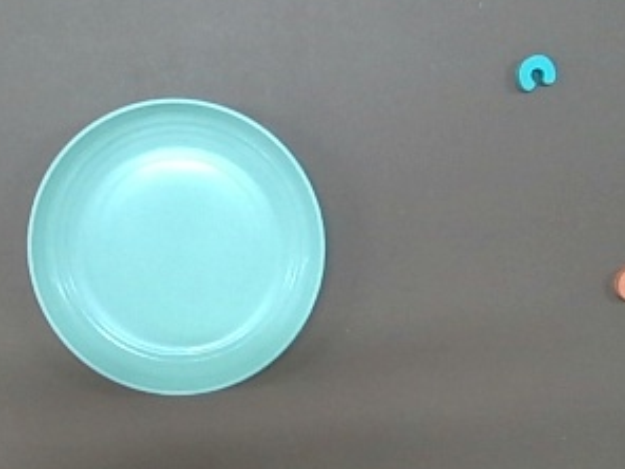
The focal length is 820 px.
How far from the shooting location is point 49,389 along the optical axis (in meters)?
0.561

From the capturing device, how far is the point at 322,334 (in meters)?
0.578

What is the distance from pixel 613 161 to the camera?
0.589 m

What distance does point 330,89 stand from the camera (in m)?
0.565

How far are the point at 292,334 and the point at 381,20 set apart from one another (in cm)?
21.9

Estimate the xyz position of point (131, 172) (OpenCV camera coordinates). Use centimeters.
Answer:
(-12.3, -4.2, 54.9)

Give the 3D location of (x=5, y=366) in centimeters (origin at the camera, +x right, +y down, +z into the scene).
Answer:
(-21.7, 9.3, 55.6)

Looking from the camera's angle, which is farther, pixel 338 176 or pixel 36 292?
pixel 338 176

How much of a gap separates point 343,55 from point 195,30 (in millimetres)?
101

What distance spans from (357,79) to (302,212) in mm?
99

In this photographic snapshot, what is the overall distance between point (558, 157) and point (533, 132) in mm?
25

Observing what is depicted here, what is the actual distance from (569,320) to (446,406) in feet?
0.347

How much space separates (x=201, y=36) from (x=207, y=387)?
9.29 inches

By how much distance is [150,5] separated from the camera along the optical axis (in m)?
0.547

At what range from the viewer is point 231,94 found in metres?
0.558

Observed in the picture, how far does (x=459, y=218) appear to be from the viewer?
1.907 feet

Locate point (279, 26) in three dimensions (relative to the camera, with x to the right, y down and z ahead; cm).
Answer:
(-2.3, -13.9, 55.7)

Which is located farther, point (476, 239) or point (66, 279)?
point (476, 239)

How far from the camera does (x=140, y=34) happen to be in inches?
21.58

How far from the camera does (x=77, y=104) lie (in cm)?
54.7

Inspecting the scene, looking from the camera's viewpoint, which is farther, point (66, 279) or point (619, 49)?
point (619, 49)
